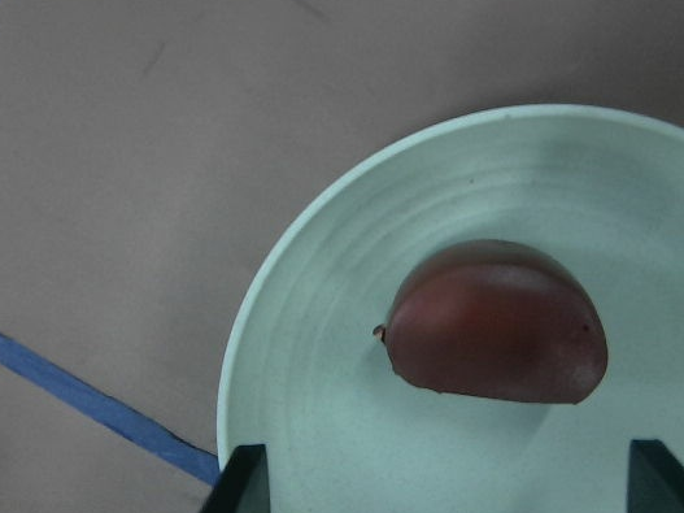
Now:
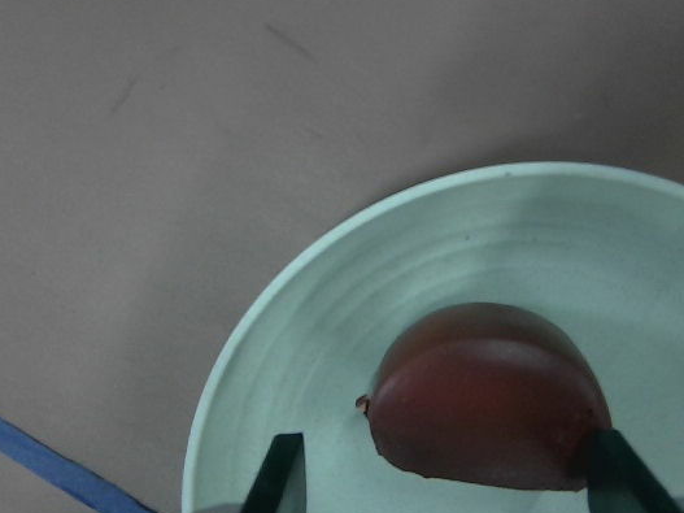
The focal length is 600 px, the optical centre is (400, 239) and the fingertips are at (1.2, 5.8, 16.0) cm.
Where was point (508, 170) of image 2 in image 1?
[508, 113]
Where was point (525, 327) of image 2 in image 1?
[525, 255]
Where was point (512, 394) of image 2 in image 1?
[515, 313]
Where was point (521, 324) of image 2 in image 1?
[521, 252]
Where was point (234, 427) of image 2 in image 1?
[262, 362]
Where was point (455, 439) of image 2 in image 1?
[465, 355]
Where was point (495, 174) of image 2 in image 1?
[495, 117]
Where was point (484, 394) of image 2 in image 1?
[490, 313]
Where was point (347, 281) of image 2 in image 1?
[362, 223]
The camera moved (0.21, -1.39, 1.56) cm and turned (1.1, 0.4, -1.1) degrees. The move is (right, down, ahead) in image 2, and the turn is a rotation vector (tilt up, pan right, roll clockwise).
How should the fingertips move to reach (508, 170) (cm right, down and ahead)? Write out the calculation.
Same point in image 1: (508, 113)
Lens distortion: small
With the camera's turn undone = (508, 113) rotated by (-1.1, -0.4, 1.1) degrees = (506, 127)
Disparity in y = 127 − 170 = -43 px
Pixels from centre = 127 − 239 = -112 px
Depth = (focal length × move down − pixels from centre × move ahead) ÷ disparity = (600 × (-1.39) − (-112) × 1.56) ÷ (-43) = (-834 − (-174.72)) ÷ (-43) = -659.28 ÷ (-43) = 15.3 cm
Right of the camera = (x − centre x) × depth ÷ focal length = (508 − 400) × 15.3 ÷ 600 = 2.8 cm
Down from the camera = (y − centre y) × depth ÷ focal length = (170 − 239) × 15.3 ÷ 600 = -1.8 cm
From the fingertips = (right, down, depth) − fingertips = (2.8, -1.8, 15.3) − (1.2, 5.8, 16.0) = (1.6, -7.6, -0.7) cm
Would closing now pinch that exact spot? no
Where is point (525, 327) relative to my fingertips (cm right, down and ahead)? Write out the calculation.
Same point in image 1: (525, 255)
Lens distortion: small
With the camera's turn undone = (525, 255) rotated by (-1.1, -0.4, 1.1) degrees = (520, 269)
Disparity in y = 269 − 327 = -58 px
Pixels from centre = 269 − 239 = 30 px
Depth = (focal length × move down − pixels from centre × move ahead) ÷ disparity = (600 × (-1.39) − 30 × 1.56) ÷ (-58) = (-834 − 46.8) ÷ (-58) = -880.8 ÷ (-58) = 15.2 cm
Right of the camera = (x − centre x) × depth ÷ focal length = (525 − 400) × 15.2 ÷ 600 = 3.2 cm
Down from the camera = (y − centre y) × depth ÷ focal length = (327 − 239) × 15.2 ÷ 600 = 2.2 cm
From the fingertips = (right, down, depth) − fingertips = (3.2, 2.2, 15.2) − (1.2, 5.8, 16.0) = (2.0, -3.6, -0.8) cm
Would closing now pinch that exact spot? no
